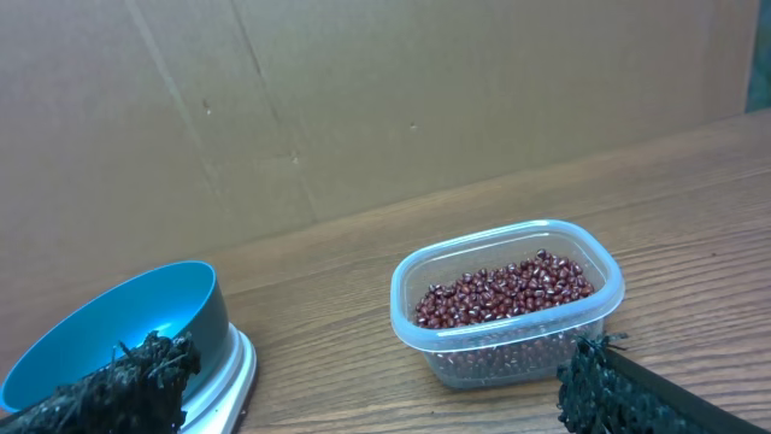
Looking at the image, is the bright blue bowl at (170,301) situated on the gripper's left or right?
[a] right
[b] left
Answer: [b]
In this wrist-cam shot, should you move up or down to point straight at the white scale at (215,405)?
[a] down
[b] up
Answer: [a]
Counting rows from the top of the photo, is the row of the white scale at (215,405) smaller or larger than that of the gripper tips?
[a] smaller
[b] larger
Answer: [b]
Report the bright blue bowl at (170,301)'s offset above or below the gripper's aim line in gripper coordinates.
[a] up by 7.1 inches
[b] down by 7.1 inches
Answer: [b]
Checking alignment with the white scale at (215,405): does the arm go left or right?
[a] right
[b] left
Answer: [b]
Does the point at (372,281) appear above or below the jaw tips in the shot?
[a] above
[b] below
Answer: [a]
